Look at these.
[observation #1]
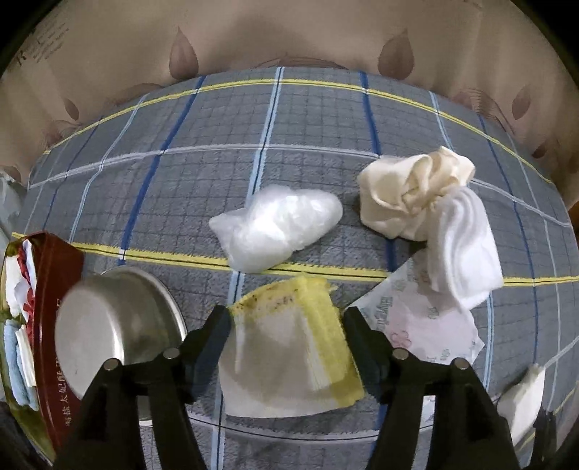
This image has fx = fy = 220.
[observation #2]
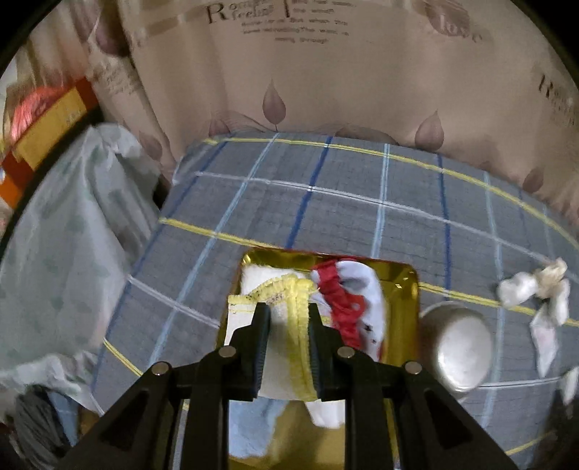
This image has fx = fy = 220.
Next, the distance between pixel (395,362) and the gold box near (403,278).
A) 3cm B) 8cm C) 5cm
B) 8cm
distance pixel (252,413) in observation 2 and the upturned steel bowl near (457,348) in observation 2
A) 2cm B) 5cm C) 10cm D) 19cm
D) 19cm
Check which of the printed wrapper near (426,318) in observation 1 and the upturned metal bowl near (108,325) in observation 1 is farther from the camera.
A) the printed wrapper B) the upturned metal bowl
A) the printed wrapper
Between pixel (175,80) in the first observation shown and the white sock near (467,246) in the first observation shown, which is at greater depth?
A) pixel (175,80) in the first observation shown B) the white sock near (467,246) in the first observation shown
A) pixel (175,80) in the first observation shown
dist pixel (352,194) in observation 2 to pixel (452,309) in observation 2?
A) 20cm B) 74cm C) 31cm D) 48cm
A) 20cm
